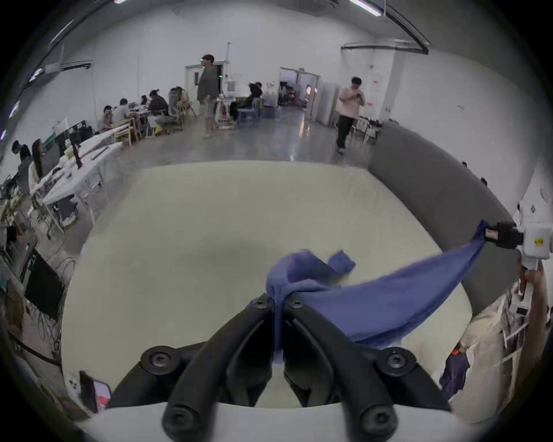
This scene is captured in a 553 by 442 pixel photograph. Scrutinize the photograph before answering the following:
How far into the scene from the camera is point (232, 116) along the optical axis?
412.8 cm

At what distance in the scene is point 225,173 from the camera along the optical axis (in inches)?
37.02

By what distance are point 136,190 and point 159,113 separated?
367.3 centimetres

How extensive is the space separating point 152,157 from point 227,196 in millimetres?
2610

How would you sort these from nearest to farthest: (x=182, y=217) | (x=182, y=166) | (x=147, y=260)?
1. (x=147, y=260)
2. (x=182, y=217)
3. (x=182, y=166)

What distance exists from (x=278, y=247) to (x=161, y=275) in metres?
0.43

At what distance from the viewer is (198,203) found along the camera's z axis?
0.72m

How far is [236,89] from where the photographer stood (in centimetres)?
468.5

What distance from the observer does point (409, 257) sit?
0.63 m

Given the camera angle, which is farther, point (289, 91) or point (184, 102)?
point (289, 91)

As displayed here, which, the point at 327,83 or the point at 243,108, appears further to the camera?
the point at 327,83

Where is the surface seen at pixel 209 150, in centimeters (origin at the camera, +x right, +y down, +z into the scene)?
(-114.8, -121.1, 247.7)

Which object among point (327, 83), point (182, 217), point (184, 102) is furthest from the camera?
point (327, 83)

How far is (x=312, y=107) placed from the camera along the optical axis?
5.88 meters

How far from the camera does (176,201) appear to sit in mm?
710

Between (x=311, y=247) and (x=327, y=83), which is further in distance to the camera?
(x=327, y=83)

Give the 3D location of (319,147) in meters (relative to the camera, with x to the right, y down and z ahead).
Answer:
(0.957, -1.662, 3.352)

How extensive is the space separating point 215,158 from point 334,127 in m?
5.73

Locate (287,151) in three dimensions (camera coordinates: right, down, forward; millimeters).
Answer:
(202, -1274, 2809)

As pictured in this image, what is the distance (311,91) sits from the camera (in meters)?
5.57

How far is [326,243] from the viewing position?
643mm

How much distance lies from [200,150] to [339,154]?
280.9cm

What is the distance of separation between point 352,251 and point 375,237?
0.19 m
